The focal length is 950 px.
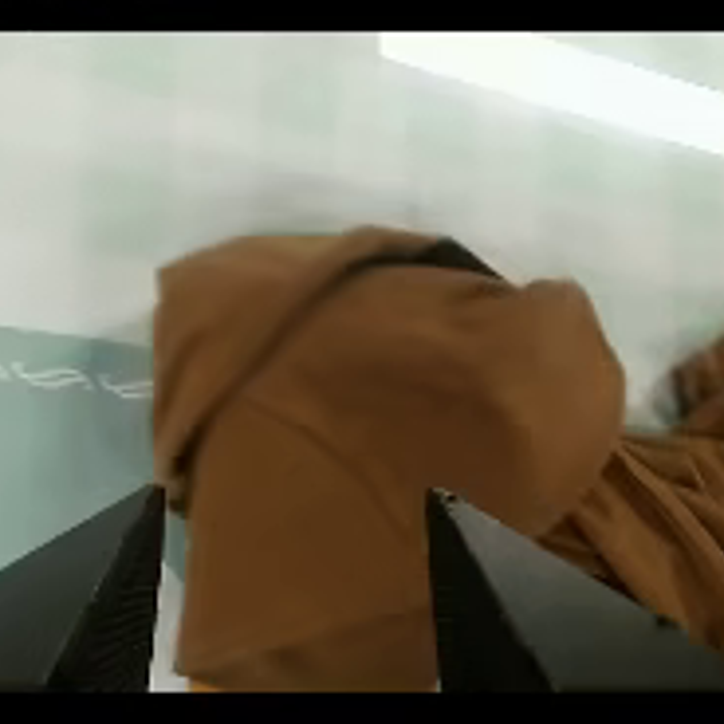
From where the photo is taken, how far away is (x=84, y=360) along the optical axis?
383mm

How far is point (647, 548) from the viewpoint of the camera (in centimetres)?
44.2

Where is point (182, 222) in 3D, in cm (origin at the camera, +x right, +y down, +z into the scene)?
(-7.9, -6.2, 41.6)

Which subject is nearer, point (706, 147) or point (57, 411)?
point (57, 411)

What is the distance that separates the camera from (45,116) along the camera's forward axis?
403 mm

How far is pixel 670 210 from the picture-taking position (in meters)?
0.535

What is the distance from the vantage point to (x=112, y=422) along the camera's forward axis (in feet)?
1.249

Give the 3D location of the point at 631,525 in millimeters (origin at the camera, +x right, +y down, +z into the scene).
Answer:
(124, 76, 443)

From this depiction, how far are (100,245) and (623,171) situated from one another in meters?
0.291

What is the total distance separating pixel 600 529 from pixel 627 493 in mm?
29

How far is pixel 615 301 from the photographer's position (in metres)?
0.503

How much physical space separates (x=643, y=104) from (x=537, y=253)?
0.128 metres

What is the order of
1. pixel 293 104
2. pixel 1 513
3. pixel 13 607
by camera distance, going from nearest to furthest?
1. pixel 13 607
2. pixel 1 513
3. pixel 293 104

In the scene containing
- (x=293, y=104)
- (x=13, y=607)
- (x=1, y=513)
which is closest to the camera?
(x=13, y=607)

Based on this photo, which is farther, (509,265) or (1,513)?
(509,265)

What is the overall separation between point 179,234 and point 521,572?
13.42 inches

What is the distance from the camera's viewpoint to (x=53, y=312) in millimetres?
383

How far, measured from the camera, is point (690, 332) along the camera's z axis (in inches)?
20.41

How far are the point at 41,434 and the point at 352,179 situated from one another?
19.1 cm

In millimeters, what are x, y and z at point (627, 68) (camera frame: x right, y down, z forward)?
(151, -167, 549)

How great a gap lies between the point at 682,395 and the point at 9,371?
0.337 metres

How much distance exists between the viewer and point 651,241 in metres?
0.523
